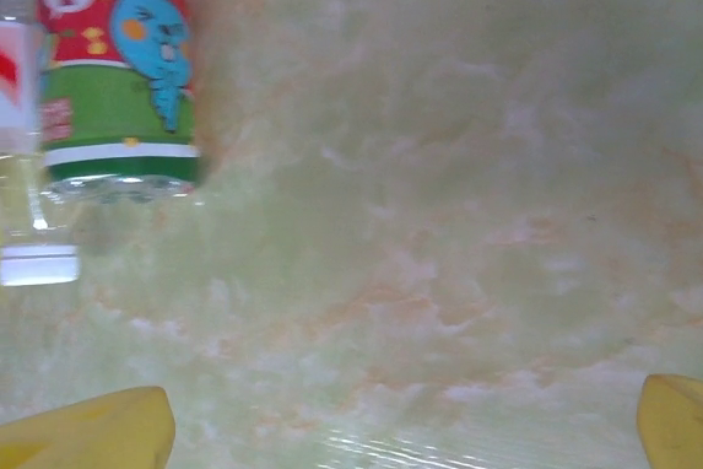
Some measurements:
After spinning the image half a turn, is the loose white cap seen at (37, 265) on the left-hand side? no
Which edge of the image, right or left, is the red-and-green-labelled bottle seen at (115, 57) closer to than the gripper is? left
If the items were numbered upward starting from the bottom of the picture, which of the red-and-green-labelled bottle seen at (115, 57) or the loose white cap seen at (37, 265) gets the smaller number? the loose white cap
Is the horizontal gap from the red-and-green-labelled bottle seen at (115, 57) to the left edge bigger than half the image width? no
